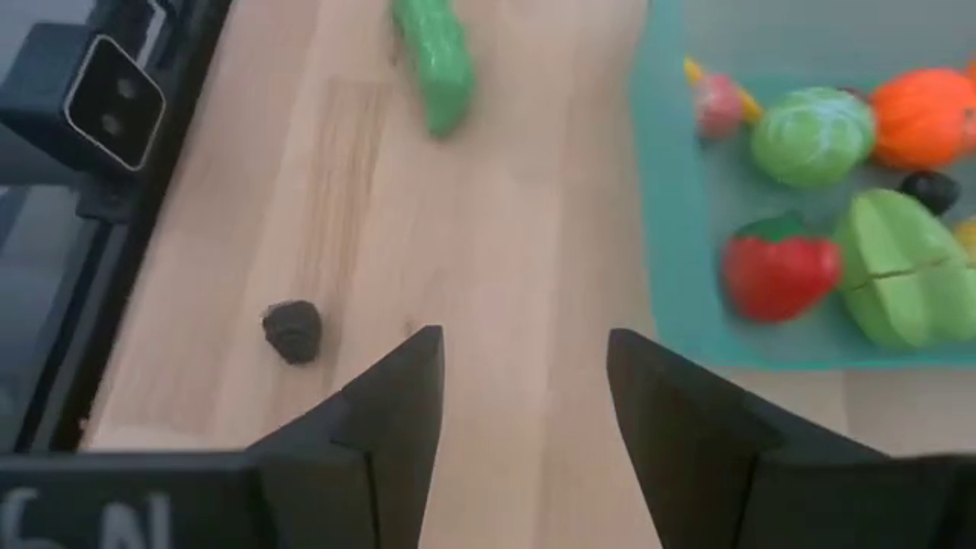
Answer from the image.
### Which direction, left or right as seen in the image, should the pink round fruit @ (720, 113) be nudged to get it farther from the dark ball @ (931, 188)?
left

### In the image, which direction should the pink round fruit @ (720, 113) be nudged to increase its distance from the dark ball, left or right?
left

